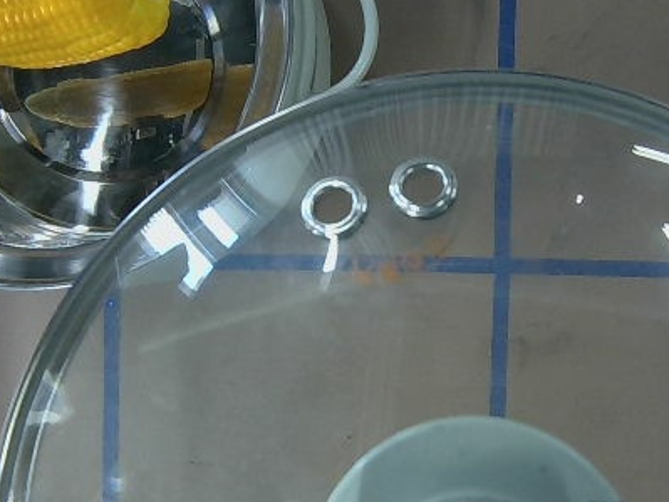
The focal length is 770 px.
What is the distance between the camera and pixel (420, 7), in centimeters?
Approx. 46.4 cm

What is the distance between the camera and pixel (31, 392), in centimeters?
Approx. 21.0 cm

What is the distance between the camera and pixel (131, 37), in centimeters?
Approx. 31.2 cm

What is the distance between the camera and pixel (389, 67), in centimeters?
Approx. 46.8 cm

